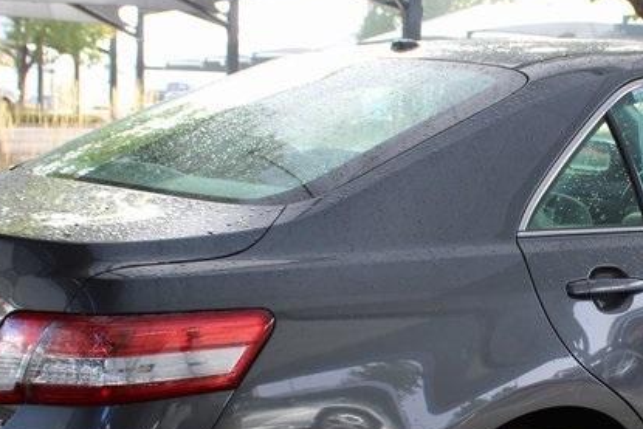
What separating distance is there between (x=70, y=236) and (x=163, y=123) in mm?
1151

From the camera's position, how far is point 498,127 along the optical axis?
10.7 feet

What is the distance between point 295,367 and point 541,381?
23.1 inches

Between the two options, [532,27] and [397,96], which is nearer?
[397,96]

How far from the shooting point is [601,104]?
11.2ft

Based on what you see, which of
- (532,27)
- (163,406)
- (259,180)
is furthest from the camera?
(532,27)

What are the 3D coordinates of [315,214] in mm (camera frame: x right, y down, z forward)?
(-11, 0, 2935)

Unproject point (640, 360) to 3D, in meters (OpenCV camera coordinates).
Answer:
(0.73, 0.33, 3.21)

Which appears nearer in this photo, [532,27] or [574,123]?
[574,123]

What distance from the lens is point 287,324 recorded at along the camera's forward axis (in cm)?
276

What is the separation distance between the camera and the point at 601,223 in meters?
3.31

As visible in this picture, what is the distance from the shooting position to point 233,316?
2712 millimetres

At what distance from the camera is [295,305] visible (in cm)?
277

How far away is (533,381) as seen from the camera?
3.00 m

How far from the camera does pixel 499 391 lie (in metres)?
2.94

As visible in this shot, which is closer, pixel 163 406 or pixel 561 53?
pixel 163 406

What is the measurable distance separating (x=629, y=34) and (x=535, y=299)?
33.1 m

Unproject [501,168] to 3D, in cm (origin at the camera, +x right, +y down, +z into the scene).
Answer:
(41, -11, 320)

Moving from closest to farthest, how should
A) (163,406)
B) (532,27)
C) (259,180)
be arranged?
1. (163,406)
2. (259,180)
3. (532,27)

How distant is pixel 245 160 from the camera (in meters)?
3.38

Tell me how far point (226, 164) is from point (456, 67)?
686 mm

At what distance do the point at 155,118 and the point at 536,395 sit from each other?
153cm

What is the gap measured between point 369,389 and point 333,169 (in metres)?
0.57
